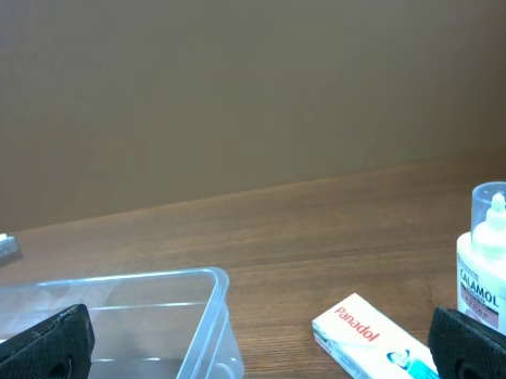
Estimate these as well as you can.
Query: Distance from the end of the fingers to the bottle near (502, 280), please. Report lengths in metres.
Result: 0.184 m in a straight line.
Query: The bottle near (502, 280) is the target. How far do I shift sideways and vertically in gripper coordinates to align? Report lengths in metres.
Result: The gripper should go 0.140 m to the right and 0.064 m down.
